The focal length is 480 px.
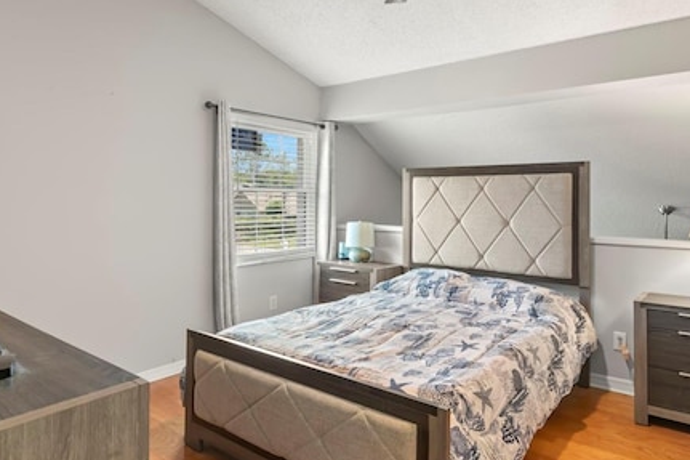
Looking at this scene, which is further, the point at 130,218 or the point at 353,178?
the point at 353,178

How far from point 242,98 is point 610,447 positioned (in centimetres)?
368

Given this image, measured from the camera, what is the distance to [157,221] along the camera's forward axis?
3.78 metres

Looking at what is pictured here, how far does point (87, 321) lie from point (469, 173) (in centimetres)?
299

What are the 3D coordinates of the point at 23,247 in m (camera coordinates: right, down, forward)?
(-1.94, 0.09, 3.20)

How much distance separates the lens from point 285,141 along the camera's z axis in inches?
186

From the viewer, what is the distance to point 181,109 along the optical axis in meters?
3.84

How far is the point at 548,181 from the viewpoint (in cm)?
350

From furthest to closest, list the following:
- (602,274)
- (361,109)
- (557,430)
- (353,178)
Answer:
(353,178) → (361,109) → (602,274) → (557,430)

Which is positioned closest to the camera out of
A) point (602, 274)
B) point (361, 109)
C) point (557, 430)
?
point (557, 430)

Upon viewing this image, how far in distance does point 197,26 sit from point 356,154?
2.16 meters

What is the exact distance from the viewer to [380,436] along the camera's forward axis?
1.89 m

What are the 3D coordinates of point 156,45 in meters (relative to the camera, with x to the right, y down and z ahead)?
(-1.38, -1.37, 3.67)

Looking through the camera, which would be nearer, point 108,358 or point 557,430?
point 557,430

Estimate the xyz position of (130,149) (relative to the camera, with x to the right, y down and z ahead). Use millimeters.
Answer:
(-1509, -583, 3606)

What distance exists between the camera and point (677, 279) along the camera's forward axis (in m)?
3.07

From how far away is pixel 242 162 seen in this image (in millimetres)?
4350

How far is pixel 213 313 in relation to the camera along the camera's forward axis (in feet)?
13.6

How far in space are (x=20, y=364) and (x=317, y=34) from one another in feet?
11.1

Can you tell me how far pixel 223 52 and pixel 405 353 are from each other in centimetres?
296

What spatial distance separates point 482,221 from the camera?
386 centimetres

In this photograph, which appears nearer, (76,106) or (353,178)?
(76,106)

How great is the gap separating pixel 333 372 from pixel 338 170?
10.9 ft
